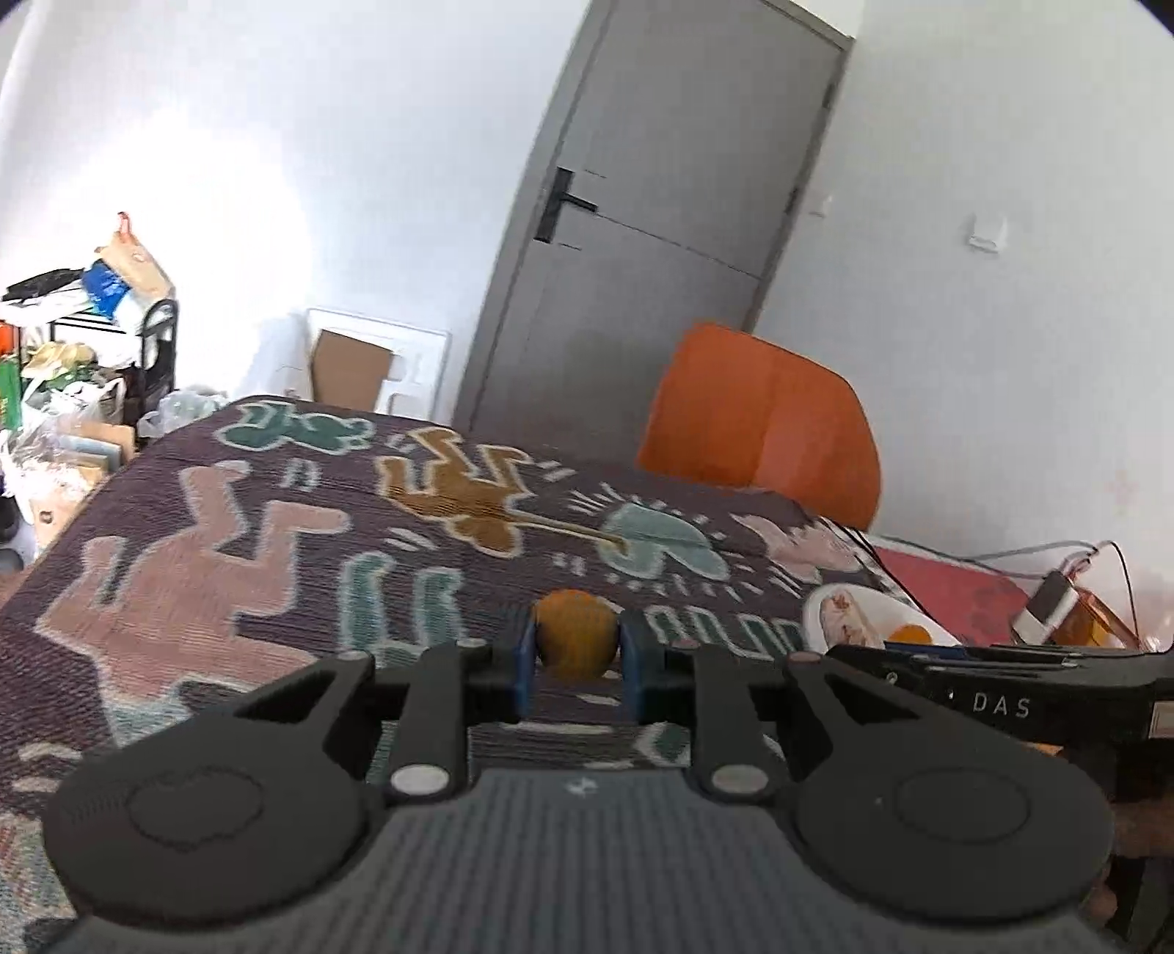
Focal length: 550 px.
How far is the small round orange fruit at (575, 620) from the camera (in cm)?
14.0
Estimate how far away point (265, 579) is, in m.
0.256
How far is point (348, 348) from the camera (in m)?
1.496
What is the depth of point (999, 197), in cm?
82.9
